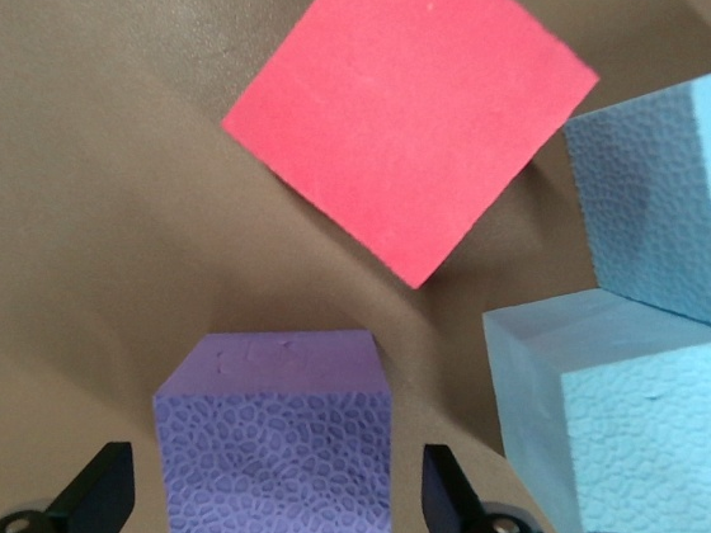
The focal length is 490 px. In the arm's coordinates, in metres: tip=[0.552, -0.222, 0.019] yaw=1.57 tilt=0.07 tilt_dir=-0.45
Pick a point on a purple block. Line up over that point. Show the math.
Purple block: pixel (272, 420)
Where the gripper would land: (277, 471)
Offset right in the picture ~ 0.003 m
Offset up in the picture ~ 0.035 m
Picture right, in the arm's axes = (cos(yaw), sin(yaw)) = (cos(1.57), sin(1.57)) = (0.001, 1.000)
Picture up, in the arm's axes = (-sin(yaw), cos(yaw)) = (-1.000, 0.001)
Move = offset right * picture right + offset up * picture up = 0.003 * (0.001, 1.000) + 0.035 * (-1.000, 0.001) = (-0.035, 0.003) m
Goal = tip + move = (0.552, -0.222) + (-0.035, 0.003) = (0.517, -0.219) m
Distance to move = sqrt((-0.035)**2 + 0.003**2) = 0.035 m
Lined up to begin with (within 0.02 m)? 0.035 >= 0.02, so no
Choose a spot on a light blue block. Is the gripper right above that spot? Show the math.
Light blue block: pixel (639, 150)
Where the gripper would land: (277, 471)
Offset right in the picture ~ 0.101 m
Offset up in the picture ~ 0.101 m
Picture right, in the arm's axes = (cos(yaw), sin(yaw)) = (cos(1.57), sin(1.57)) = (0.001, 1.000)
Picture up, in the arm's axes = (-sin(yaw), cos(yaw)) = (-1.000, 0.001)
Move = offset right * picture right + offset up * picture up = 0.101 * (0.001, 1.000) + 0.101 * (-1.000, 0.001) = (-0.101, 0.101) m
Goal = tip + move = (0.552, -0.222) + (-0.101, 0.101) = (0.451, -0.121) m
Distance to move = sqrt((-0.101)**2 + 0.101**2) = 0.143 m
Lined up (within 0.02 m)? 0.143 >= 0.02, so no
